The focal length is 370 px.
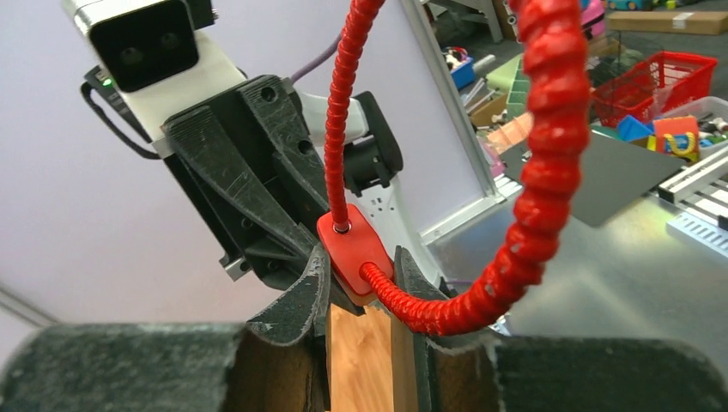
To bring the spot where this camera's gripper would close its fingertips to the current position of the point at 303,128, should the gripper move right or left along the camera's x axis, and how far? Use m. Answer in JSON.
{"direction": "left", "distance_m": 0.033}

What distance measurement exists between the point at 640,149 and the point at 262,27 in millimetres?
800

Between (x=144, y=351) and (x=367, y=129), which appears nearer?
(x=144, y=351)

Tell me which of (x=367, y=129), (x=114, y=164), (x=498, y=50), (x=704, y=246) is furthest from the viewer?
(x=498, y=50)

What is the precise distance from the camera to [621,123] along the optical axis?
5.896 feet

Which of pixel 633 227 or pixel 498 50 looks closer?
pixel 633 227

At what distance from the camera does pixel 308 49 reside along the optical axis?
687mm

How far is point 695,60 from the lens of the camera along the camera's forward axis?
5.967 ft

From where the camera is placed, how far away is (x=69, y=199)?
720 mm

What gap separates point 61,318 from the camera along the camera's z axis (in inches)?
32.90

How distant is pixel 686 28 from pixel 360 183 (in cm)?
303.5

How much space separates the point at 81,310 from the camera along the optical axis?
839 mm

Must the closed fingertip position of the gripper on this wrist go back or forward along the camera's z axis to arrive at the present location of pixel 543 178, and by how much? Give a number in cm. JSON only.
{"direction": "back", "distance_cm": 9.5}

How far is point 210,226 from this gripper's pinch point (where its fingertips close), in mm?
100

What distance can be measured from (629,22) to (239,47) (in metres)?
3.255

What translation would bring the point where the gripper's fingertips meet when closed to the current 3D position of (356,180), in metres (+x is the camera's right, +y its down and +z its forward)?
(-0.019, -0.060, 0.395)

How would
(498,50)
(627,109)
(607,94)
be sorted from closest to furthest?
1. (627,109)
2. (607,94)
3. (498,50)

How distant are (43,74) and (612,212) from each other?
104.3cm

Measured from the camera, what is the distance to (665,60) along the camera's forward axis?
1.953 m

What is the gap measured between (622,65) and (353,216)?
2.576m

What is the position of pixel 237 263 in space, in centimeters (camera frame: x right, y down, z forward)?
(-7.4, 3.0, 20.6)

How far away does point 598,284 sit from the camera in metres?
0.621

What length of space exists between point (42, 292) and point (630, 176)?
1.264 meters

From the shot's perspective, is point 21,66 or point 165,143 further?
point 21,66

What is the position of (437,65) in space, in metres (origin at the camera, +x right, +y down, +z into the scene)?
(0.132, -0.285, 0.733)

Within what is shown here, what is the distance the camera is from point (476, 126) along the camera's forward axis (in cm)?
242.5

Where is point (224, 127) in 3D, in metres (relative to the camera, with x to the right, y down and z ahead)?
(-0.071, -0.040, 0.180)
